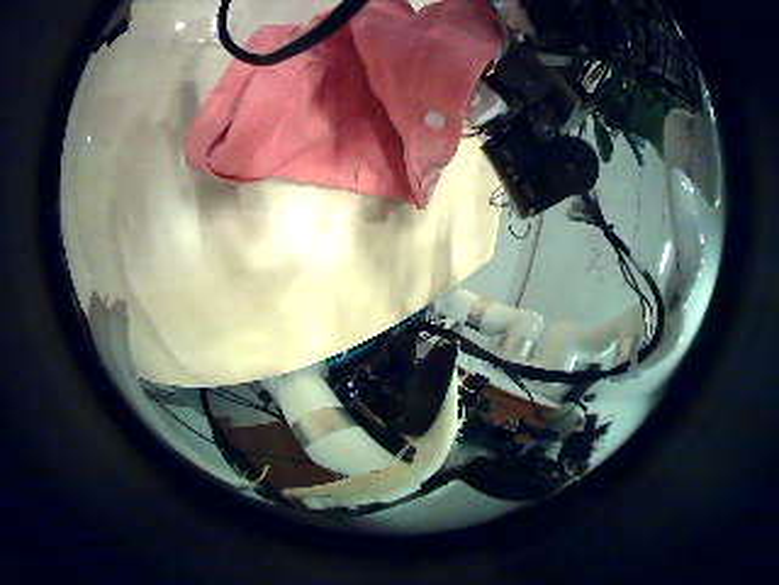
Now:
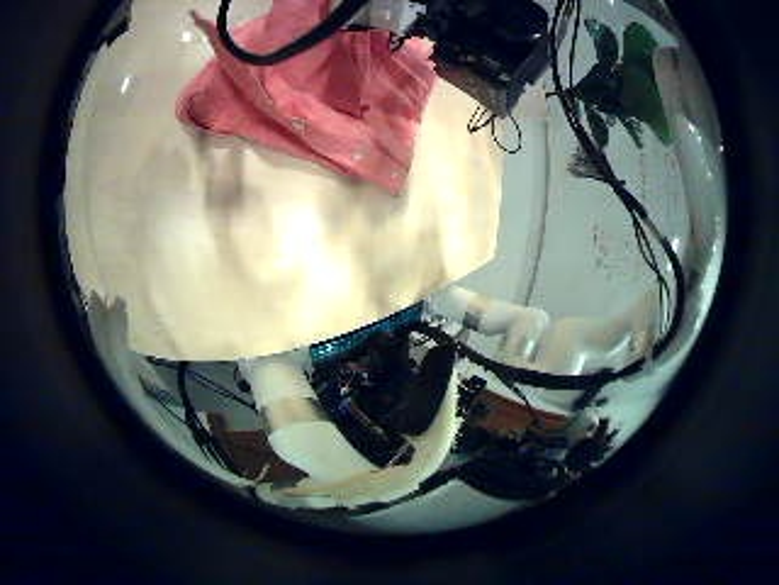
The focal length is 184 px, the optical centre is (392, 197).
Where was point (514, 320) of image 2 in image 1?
[513, 322]
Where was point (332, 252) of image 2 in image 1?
[353, 274]
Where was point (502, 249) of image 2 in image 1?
[498, 246]
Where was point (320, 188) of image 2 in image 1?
[342, 215]
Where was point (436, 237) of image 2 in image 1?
[445, 246]
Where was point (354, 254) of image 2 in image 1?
[373, 273]
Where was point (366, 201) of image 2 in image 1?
[385, 222]
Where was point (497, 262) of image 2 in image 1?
[493, 257]
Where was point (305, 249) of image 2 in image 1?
[328, 276]
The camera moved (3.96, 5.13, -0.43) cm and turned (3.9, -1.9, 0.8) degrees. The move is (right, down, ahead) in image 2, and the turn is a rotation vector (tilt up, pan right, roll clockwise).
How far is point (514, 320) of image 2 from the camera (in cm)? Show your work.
In image 1: (513, 322)
Lens distortion: too large to triangulate
Estimated depth ≈ 31.0 cm
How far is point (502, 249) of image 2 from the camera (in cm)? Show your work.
In image 1: (498, 246)
Lens distortion: too large to triangulate
Estimated depth ≈ 107.4 cm
